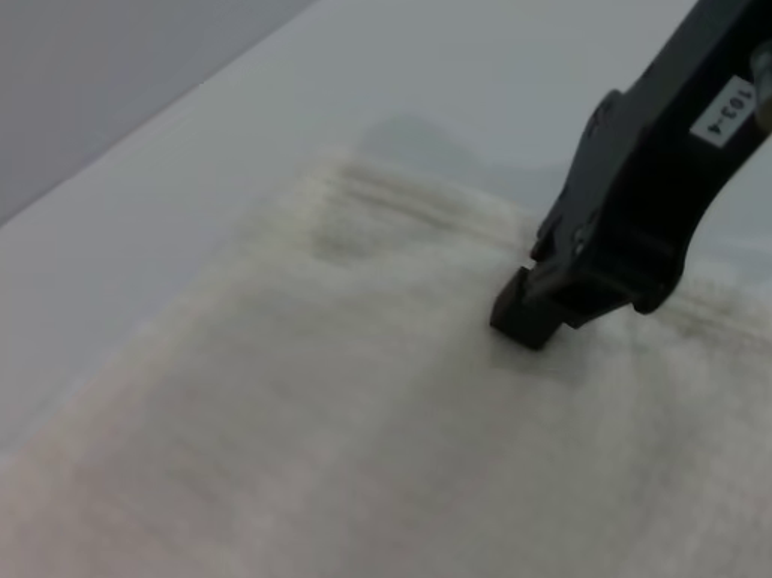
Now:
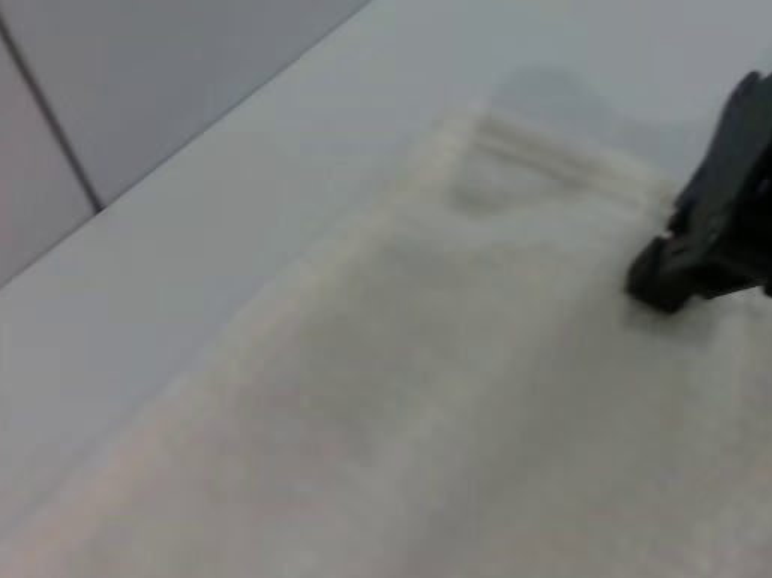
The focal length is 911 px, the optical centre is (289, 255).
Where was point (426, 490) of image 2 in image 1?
[290, 558]
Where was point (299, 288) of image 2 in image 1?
[151, 346]
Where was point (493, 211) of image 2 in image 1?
[358, 257]
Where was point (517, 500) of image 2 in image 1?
[392, 561]
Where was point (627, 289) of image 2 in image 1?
[492, 325]
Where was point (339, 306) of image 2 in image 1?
[195, 362]
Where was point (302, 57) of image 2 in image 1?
[158, 115]
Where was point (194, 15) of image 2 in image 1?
[33, 61]
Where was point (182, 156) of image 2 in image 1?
[26, 216]
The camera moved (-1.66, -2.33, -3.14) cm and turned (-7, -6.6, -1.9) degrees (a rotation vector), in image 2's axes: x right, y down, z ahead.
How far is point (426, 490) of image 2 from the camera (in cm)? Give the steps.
In image 1: (290, 558)
Lens distortion: small
Corrected for the turn = (290, 558) rotated by (7, 6.6, 1.9) degrees = (386, 442)
Disparity in y = 442 - 490 = -48 px
Pixels from centre = 442 - 255 = 187 px
Depth = (focal length * move down - pixels from centre * move ahead) / disparity = (911 * (-2.33) - 187 * (-3.14)) / (-48) = (-2122.63 - (-587.18)) / (-48) = -1535.45 / (-48) = 32.0 cm
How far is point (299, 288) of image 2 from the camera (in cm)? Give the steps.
In image 1: (151, 346)
Lens distortion: small
Corrected for the turn = (151, 346) rotated by (7, 6.6, 1.9) degrees = (256, 231)
Disparity in y = 231 - 288 = -57 px
Pixels from centre = 231 - 255 = -24 px
Depth = (focal length * move down - pixels from centre * move ahead) / disparity = (911 * (-2.33) - (-24) * (-3.14)) / (-57) = (-2122.63 - 75.36) / (-57) = -2197.99 / (-57) = 38.6 cm
